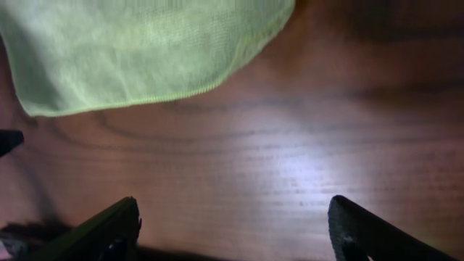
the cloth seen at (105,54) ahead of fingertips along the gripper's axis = 13.2 cm
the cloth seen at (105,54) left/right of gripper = left
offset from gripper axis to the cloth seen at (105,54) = 10.5 cm left and 4.7 cm up
